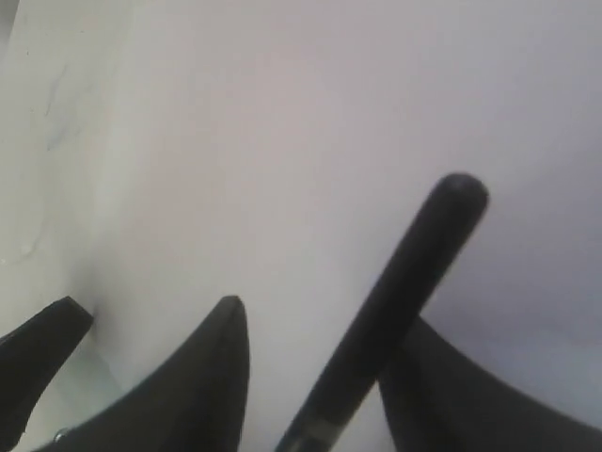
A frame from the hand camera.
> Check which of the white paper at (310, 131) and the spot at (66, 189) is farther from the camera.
The spot at (66, 189).
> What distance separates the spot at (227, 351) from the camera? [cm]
Approx. 9.6 centimetres.
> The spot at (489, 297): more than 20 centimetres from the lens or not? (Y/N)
N.
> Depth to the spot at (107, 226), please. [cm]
Approx. 28.1 centimetres.
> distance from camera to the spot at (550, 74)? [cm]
Approx. 10.7 centimetres.
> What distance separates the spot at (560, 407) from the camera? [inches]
Approx. 4.0 inches.
